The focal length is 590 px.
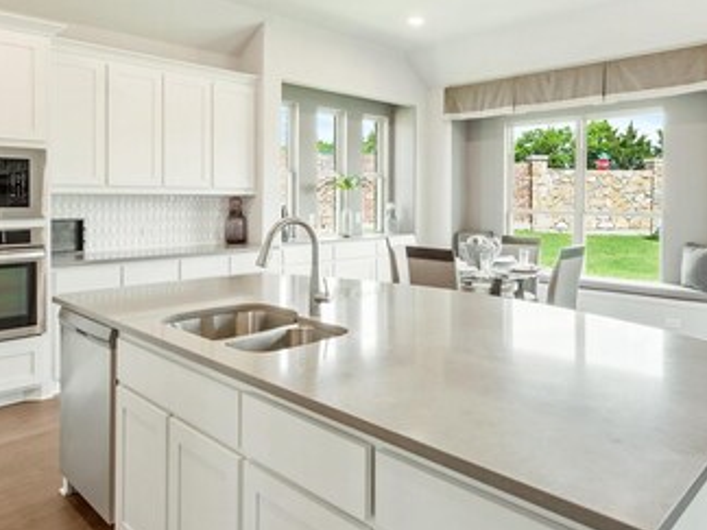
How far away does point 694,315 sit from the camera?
477 cm

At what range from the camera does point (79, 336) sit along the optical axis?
8.14ft

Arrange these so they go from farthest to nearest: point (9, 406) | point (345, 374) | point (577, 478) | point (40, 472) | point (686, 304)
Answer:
point (686, 304), point (9, 406), point (40, 472), point (345, 374), point (577, 478)

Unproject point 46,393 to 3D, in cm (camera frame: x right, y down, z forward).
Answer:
(-195, 80, 417)

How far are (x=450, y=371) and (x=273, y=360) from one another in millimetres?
460

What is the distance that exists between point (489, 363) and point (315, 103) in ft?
16.4

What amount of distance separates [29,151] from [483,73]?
4161 mm

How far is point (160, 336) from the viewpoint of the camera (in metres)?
1.91

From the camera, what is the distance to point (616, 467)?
962 mm

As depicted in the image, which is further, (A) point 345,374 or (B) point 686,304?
(B) point 686,304

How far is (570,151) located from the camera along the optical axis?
5.81 m

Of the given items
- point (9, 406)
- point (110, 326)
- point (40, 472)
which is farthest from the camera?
point (9, 406)

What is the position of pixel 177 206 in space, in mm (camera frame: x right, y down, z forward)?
(-1478, -538, 5241)

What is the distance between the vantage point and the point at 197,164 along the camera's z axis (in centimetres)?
493

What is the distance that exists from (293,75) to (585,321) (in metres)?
4.16

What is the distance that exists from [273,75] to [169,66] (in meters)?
0.93

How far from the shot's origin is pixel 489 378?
56.2 inches

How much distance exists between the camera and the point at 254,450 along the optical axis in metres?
1.55

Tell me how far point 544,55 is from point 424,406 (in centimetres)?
497

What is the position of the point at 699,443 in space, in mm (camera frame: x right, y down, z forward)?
(620, 314, 1037)

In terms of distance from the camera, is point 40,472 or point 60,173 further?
point 60,173

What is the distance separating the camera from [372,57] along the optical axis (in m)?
6.00

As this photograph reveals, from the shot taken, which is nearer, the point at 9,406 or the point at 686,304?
the point at 9,406
